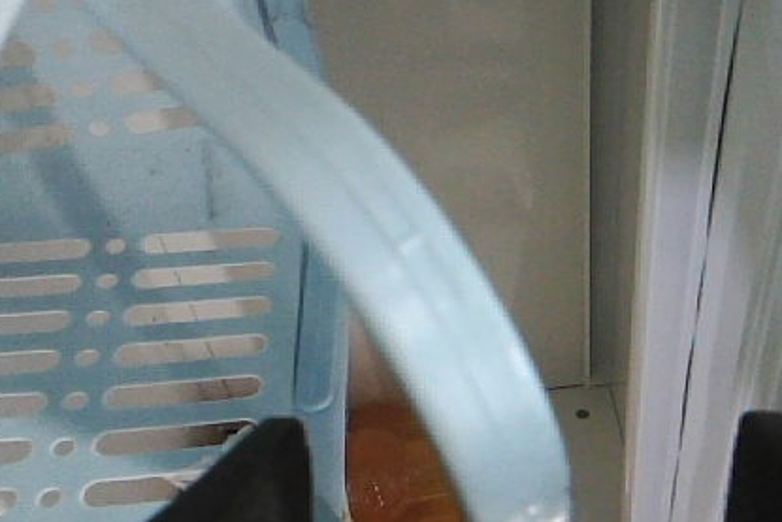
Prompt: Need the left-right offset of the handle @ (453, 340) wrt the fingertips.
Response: left by 0.7 centimetres

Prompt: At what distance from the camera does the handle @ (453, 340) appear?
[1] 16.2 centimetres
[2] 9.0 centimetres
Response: 2

